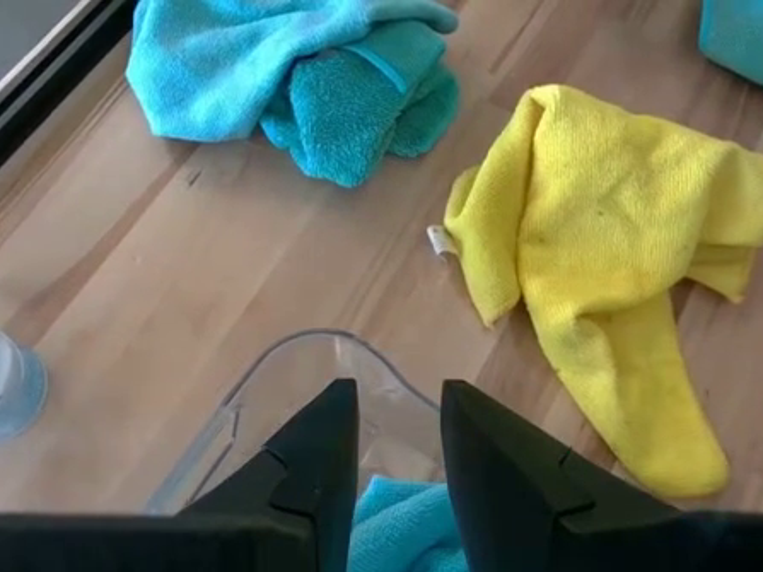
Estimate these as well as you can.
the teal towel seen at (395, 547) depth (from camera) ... 0.239 meters
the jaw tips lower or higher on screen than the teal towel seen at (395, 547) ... higher
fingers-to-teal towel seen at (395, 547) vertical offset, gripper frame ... 0.122 meters down
